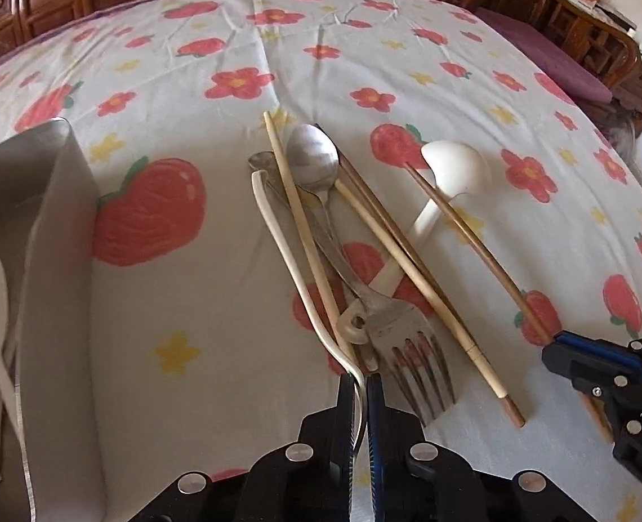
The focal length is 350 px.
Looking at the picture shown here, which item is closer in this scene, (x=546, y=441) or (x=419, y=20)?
(x=546, y=441)

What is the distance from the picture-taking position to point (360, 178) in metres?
0.198

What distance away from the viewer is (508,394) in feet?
0.468

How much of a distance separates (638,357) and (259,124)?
0.873 ft

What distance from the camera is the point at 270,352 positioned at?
0.146 metres

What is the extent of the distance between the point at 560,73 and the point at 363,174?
0.899 metres

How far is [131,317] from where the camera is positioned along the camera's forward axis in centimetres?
14.7

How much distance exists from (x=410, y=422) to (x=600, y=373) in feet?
0.359

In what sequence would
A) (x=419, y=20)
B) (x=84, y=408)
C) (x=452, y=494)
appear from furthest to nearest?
(x=419, y=20) > (x=84, y=408) > (x=452, y=494)

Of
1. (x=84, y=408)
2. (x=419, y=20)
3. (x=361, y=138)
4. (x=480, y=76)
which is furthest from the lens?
(x=419, y=20)

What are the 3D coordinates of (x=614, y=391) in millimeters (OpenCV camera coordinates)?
(126, 53, 101)

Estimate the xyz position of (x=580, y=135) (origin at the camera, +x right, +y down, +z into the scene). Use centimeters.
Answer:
(28.9, -15.5, 29.7)

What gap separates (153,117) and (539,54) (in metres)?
0.956

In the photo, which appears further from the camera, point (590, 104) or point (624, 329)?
point (590, 104)

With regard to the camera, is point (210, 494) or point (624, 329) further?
point (624, 329)

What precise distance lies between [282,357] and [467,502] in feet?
0.339

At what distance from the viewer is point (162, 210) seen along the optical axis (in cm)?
18.0

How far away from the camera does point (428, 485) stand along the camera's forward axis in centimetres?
6.5

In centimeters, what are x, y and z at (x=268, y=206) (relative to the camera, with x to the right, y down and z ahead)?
(-2.8, -2.9, 18.0)

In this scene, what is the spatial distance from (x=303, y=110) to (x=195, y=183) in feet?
0.320

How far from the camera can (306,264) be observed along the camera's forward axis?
0.556ft

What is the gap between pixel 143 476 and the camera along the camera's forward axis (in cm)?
11.1

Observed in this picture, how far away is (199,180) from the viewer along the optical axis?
0.636ft
